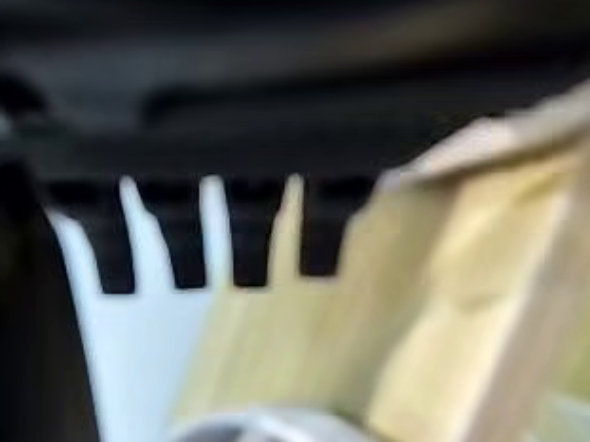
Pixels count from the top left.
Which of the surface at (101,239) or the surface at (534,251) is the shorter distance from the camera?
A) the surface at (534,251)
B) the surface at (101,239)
B
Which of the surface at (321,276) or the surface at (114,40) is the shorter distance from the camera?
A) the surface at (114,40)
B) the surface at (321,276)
A
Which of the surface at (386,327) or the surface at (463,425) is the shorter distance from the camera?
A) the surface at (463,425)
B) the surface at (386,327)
A
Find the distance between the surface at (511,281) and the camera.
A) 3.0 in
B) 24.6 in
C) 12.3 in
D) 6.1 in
D
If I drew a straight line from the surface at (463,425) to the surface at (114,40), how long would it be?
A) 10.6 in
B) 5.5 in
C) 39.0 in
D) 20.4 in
B
